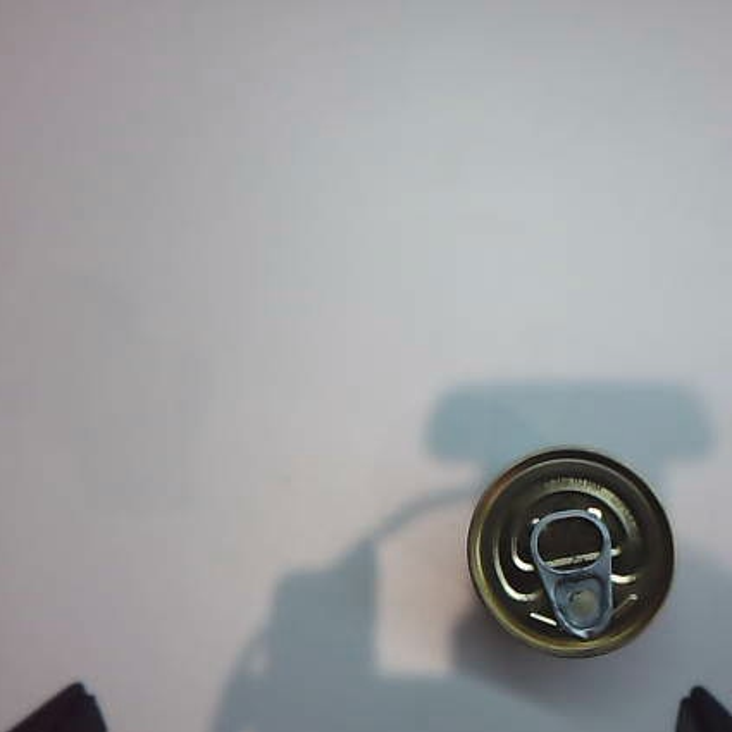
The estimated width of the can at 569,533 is 5.3 cm.
